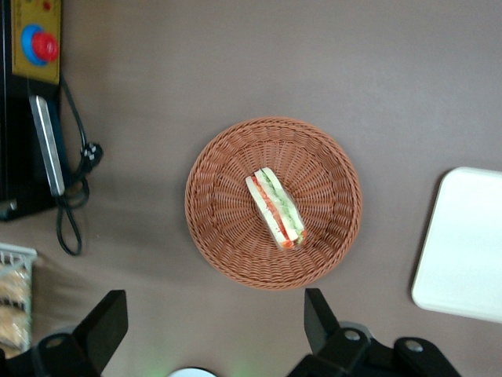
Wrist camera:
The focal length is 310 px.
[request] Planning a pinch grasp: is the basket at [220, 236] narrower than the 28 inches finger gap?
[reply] yes
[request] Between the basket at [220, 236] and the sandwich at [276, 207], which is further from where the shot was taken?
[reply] basket
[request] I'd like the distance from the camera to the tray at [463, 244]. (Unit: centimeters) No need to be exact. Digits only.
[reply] 54
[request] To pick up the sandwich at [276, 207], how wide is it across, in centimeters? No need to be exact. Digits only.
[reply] 5
